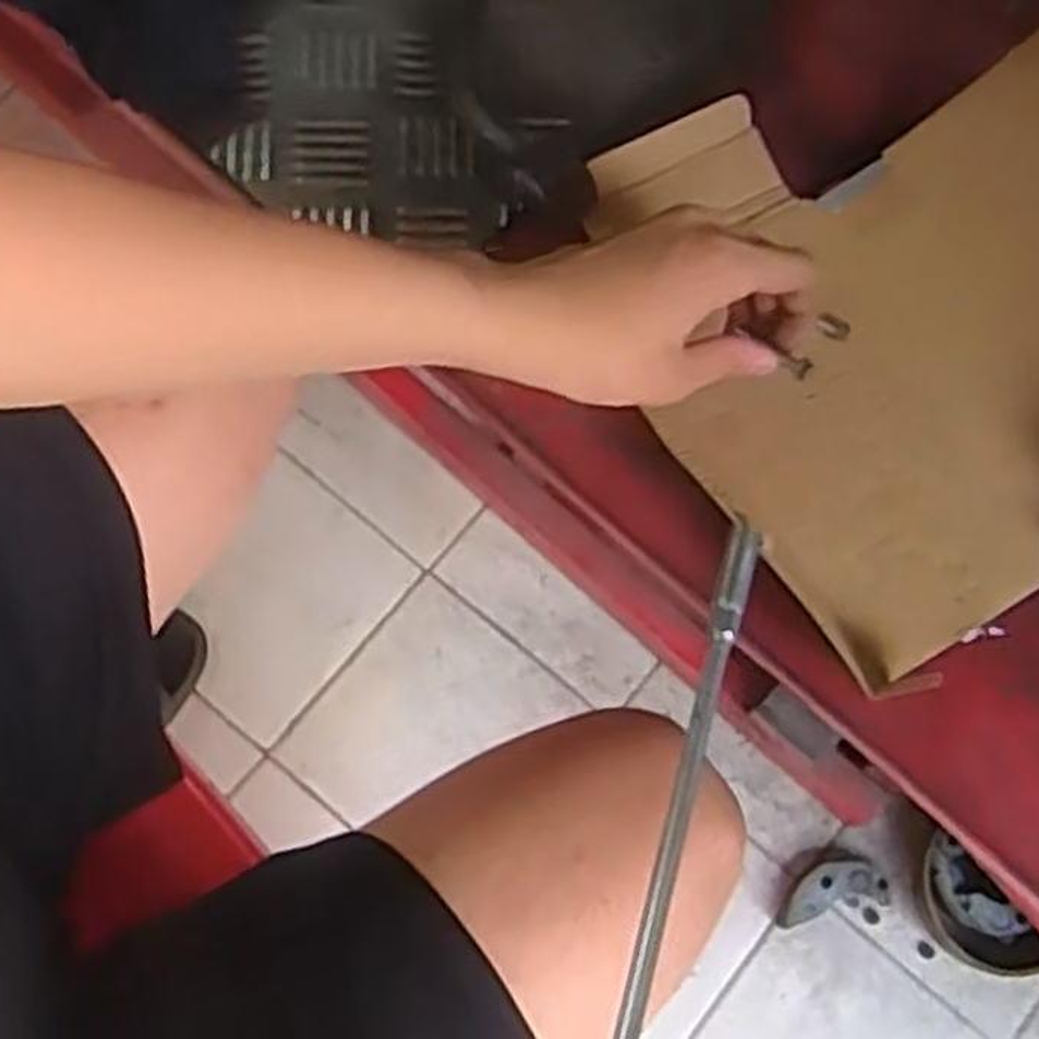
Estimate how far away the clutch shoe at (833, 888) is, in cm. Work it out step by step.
Edge pixels: (780, 910), (891, 903)
Physical size parallel to the image plane ~ 8.6 cm
Size in pixels = sqrt((891 - 780)**2 + (910 - 903)**2) = 111 px
Focal length ~ 1180 px
Depth = focal length * physical size / size in pixels = 1180 * 8.6 / 111 = 91.4 cm
